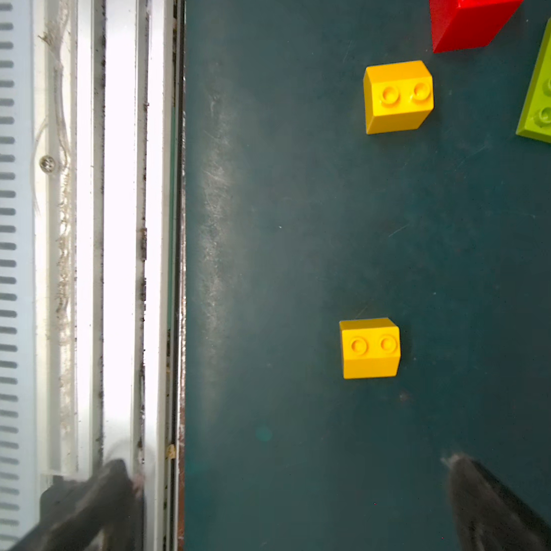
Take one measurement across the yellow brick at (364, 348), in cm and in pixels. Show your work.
True size ≈ 3.2 cm
Opposite edges: (342, 350), (400, 346)
Size in the image = √((400 − 342)² + (350 − 346)²) = 58 px
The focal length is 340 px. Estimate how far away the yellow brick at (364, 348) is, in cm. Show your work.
Distance from the camera = focal length × true size ÷ size in the image = 340 × 3.2 ÷ 58 = 18.8 cm
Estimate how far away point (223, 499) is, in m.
0.232
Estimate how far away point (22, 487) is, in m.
0.238
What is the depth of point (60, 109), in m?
0.219
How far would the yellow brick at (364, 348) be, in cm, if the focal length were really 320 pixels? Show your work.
Distance from the camera = focal length × true size ÷ size in the image = 320 × 3.2 ÷ 58 = 17.7 cm
